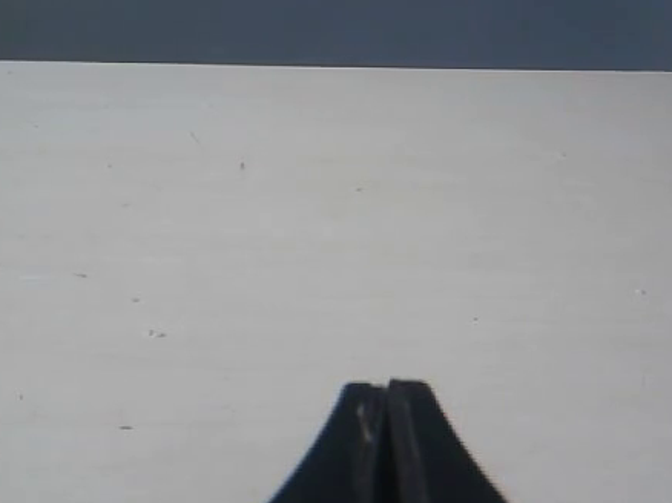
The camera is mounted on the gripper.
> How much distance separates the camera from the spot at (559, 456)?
13 in
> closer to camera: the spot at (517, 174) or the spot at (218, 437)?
the spot at (218, 437)
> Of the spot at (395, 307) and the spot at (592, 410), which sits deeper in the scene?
the spot at (395, 307)
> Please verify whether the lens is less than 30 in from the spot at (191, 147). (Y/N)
Y
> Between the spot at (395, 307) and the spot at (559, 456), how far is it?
5 in
